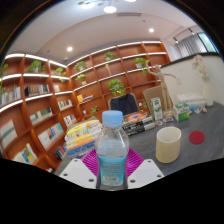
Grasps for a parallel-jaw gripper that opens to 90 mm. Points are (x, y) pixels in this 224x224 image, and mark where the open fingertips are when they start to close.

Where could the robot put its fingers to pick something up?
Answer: [[155, 142], [182, 141]]

